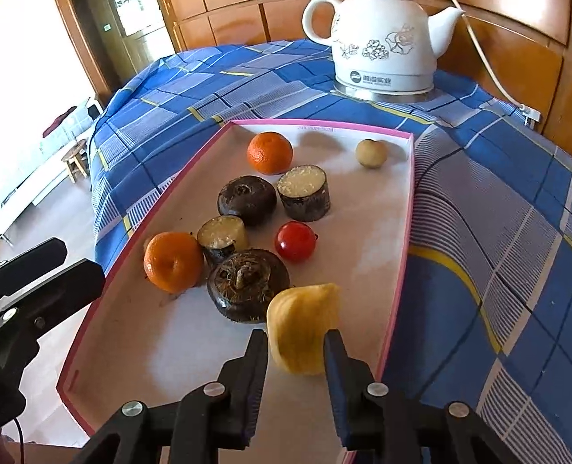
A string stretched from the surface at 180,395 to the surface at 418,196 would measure 21.2 cm.
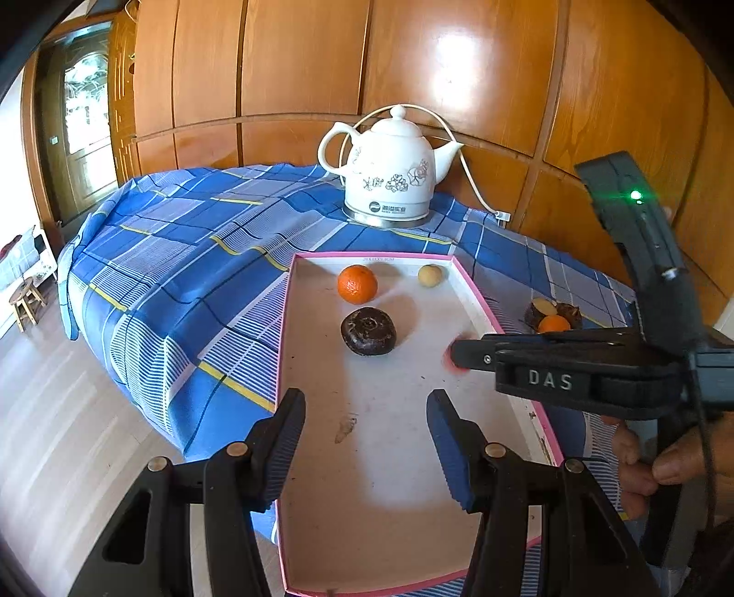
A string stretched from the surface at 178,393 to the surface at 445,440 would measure 21.1 cm.
